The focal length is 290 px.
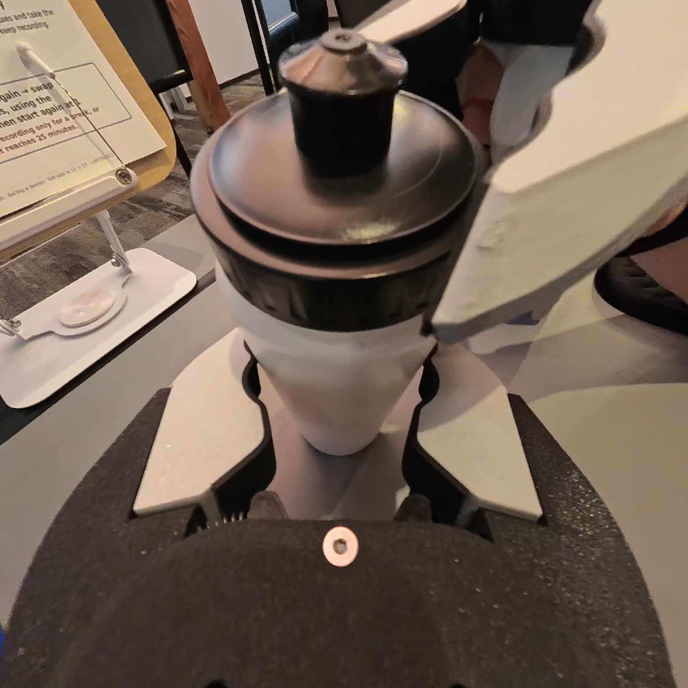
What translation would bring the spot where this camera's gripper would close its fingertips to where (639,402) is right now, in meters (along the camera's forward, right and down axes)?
(0.086, 0.236, 0.054)

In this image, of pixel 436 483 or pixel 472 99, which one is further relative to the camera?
pixel 472 99

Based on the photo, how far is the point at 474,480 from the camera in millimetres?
64

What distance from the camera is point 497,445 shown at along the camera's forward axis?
7.2cm

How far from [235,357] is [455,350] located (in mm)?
80

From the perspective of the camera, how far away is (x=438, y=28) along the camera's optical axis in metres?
0.081

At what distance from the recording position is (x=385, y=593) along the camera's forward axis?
0.145 ft

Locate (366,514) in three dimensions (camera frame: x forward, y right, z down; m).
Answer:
(0.203, 0.016, 0.120)

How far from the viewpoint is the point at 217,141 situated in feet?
0.192

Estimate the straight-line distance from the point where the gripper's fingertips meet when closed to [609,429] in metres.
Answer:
0.230

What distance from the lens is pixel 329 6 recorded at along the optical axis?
435.4cm

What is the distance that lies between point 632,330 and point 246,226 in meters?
0.362

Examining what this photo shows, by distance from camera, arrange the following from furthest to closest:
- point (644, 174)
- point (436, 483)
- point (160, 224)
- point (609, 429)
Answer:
point (160, 224)
point (609, 429)
point (436, 483)
point (644, 174)

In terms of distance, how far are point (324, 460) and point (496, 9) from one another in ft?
0.806

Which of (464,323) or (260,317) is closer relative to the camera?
(464,323)

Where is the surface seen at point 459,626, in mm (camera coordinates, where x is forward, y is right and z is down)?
(41, 17, 40)

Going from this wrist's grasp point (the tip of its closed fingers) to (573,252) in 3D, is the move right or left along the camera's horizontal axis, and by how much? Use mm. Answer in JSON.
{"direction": "right", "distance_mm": 34}

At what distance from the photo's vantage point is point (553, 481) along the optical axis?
0.212 ft

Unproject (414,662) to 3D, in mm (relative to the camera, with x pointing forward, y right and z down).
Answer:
(38, 9, 42)

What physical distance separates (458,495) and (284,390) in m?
0.065

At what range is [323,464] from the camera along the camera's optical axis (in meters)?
0.225

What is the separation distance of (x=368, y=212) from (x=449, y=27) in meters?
0.078

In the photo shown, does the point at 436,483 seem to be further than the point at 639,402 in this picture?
No

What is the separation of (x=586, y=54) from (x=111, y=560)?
0.128m

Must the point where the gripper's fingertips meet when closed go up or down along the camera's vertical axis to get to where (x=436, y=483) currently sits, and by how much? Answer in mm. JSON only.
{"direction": "down", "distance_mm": 40}

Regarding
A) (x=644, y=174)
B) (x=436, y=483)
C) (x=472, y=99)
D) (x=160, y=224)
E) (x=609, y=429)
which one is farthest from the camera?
(x=160, y=224)

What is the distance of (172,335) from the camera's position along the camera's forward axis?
0.326 meters
